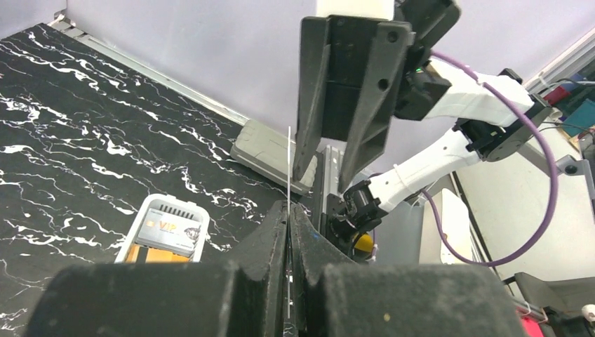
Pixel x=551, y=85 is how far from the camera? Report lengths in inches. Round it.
Roughly 26 in
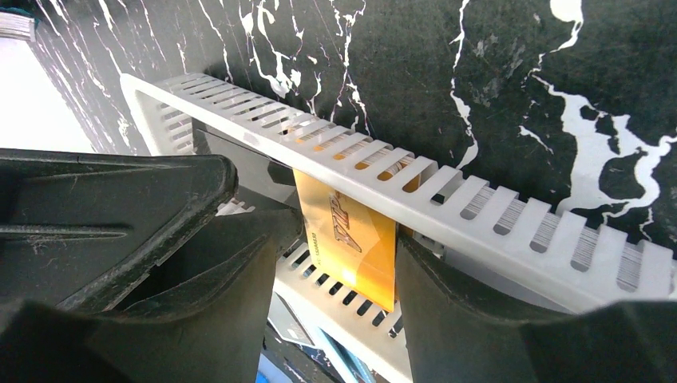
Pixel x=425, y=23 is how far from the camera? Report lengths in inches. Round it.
Roughly 4 in
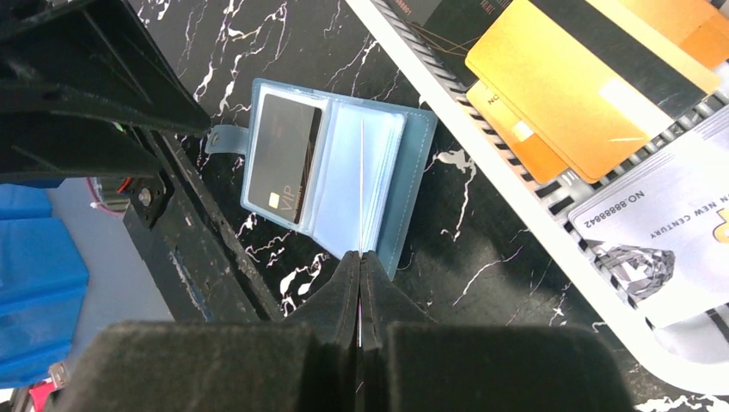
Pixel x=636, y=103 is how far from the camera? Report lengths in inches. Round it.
Roughly 6 in
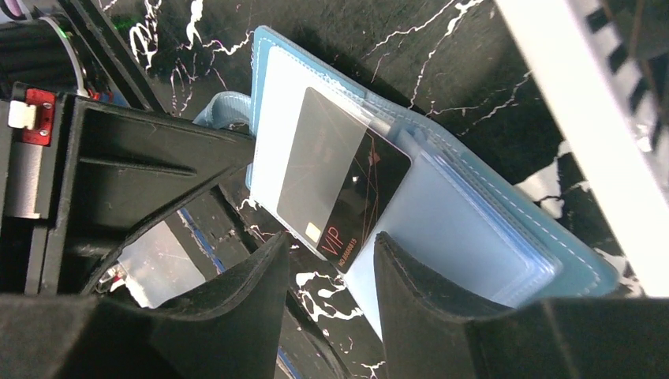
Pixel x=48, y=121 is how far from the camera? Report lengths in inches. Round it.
Roughly 5 in
